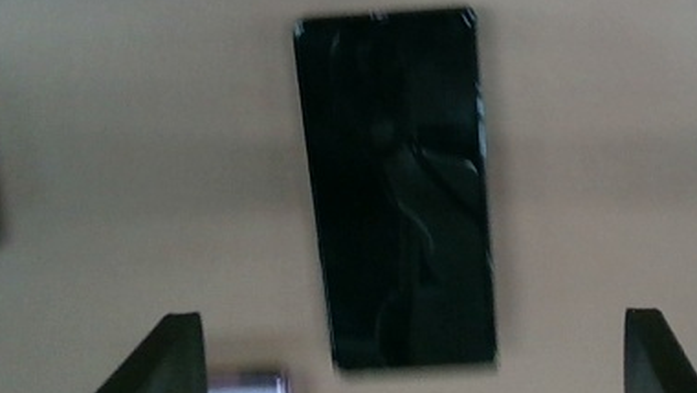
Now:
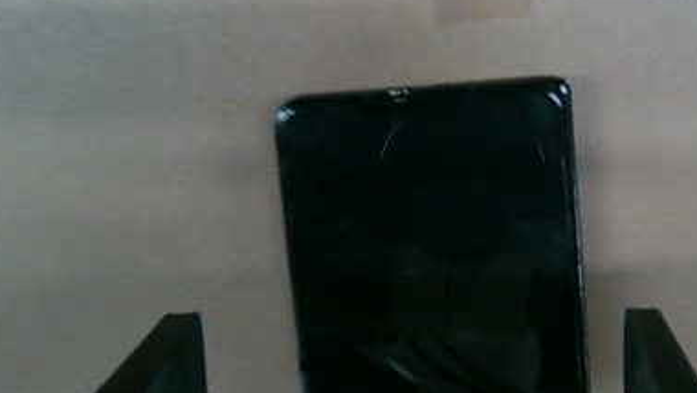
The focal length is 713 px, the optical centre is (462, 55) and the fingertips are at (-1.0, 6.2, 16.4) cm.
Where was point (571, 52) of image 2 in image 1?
out of view
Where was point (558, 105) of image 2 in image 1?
[469, 27]
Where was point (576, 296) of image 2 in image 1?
[482, 156]
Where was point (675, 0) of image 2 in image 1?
out of view
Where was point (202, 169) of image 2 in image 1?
[235, 60]
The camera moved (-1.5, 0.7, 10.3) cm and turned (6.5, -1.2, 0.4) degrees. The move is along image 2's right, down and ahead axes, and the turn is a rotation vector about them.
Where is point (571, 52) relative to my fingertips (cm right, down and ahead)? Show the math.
Same point in image 1: out of view, so can't triangulate
Depth ≈ 17.5 cm
Right of the camera = (x − centre x) × depth ÷ focal length = (571 − 462) × 17.5 ÷ 713 = 2.7 cm
Down from the camera = (y − centre y) × depth ÷ focal length = (52 − 55) × 17.5 ÷ 713 = -0.1 cm
From the fingertips = (right, down, depth) − fingertips = (2.7, -0.1, 17.5) − (-1.0, 6.2, 16.4) = (3.7, -6.3, 1.1) cm
Would the fingertips close on that exact spot? no
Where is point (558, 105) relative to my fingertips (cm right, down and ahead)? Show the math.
Same point in image 1: (469, 27)
Lens distortion: small
With the camera's turn undone = (469, 27) rotated by (-6.5, 1.2, -0.4) degrees = (484, 108)
Disparity in x = 484 − 558 = -74 px
Pixels from centre = 484 − 462 = 22 px
Depth = (focal length × move right − pixels from centre × move ahead) ÷ disparity = (713 × (-1.5) − 22 × 10.3) ÷ (-74) = (-1069.5 − 226.6) ÷ (-74) = -1296.1 ÷ (-74) = 17.5 cm
Right of the camera = (x − centre x) × depth ÷ focal length = (558 − 462) × 17.5 ÷ 713 = 2.4 cm
Down from the camera = (y − centre y) × depth ÷ focal length = (105 − 55) × 17.5 ÷ 713 = 1.2 cm
From the fingertips = (right, down, depth) − fingertips = (2.4, 1.2, 17.5) − (-1.0, 6.2, 16.4) = (3.4, -5.0, 1.1) cm
Would the fingertips close on that exact spot? no
